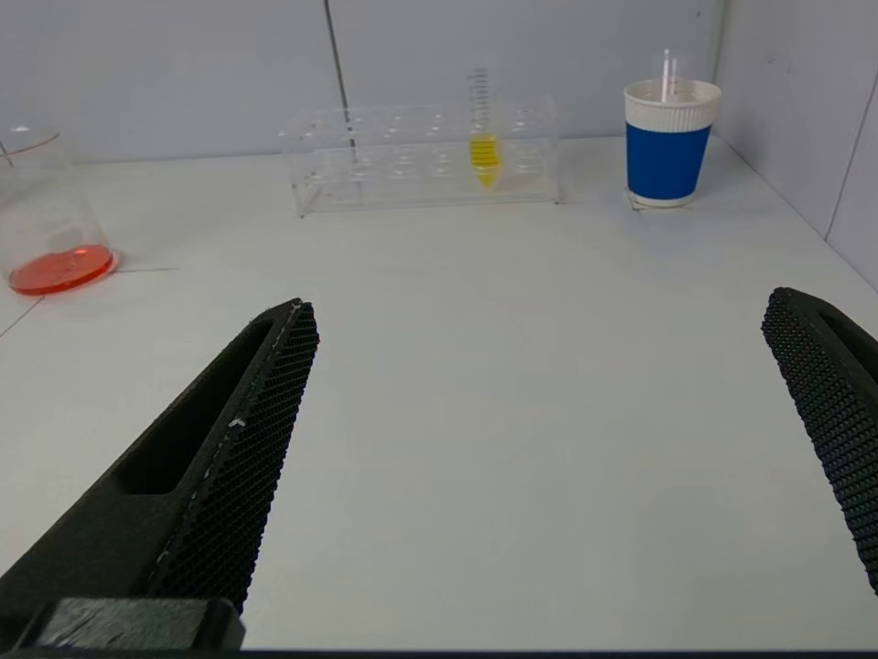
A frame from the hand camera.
distance camera the cup at [670, 103]
Give it in mm. Digits only. 454
Determine whether the cup at [670, 103] is wider than 100mm. nope
Estimate the physical length of the cup at [670, 103] from the picture. Give it in mm. Digits only. 109
